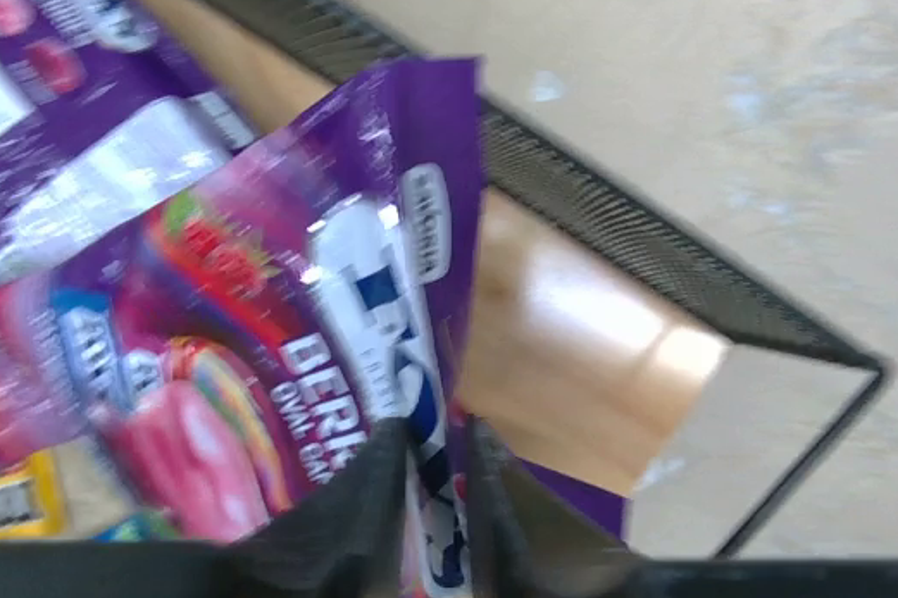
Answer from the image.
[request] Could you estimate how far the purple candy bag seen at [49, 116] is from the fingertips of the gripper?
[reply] approx 14.9 cm
